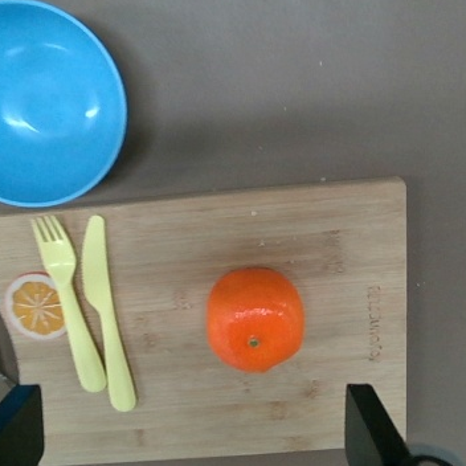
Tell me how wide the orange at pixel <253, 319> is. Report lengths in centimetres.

7.1 cm

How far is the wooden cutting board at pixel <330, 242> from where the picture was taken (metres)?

0.396 m

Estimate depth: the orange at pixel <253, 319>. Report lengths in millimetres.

351 mm

